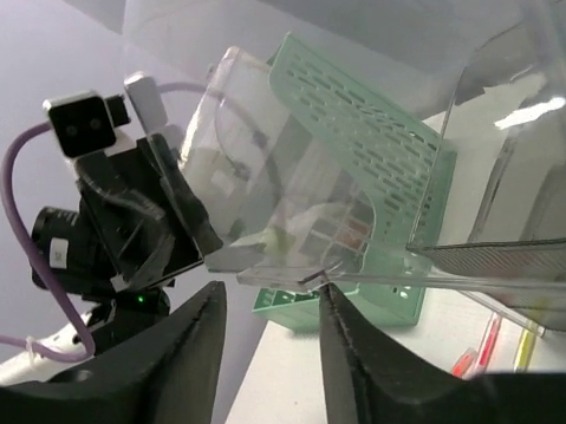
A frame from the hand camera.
Looking at this photo, what's the depth of point (49, 376)? A rough figure will do. Don't use digits.
Answer:
Four hundred twenty-one millimetres.
Looking at this photo, what's the depth of point (67, 276)? A rough figure will do. Don't use digits.
Answer:
Three hundred ninety-two millimetres.
Looking at this photo, what's the depth of point (147, 201)? A rough figure will do. Don't use digits.
Answer:
Two hundred eighty-seven millimetres.
Looking at this photo, what's the depth of point (59, 115)? A rough figure will do. Don't use digits.
Answer:
Three hundred forty-eight millimetres.
Looking at this photo, what's the depth of point (180, 359)? A rough figure will do. Don't use digits.
Answer:
Eighty-seven millimetres.
Looking at this photo, what's the depth of point (299, 410)? A rough figure will do. Don't use digits.
Answer:
Six hundred sixty-eight millimetres.
Is the gap between the camera and point (257, 328) smaller than 2400 millimetres? Return a boolean.
Answer:
True
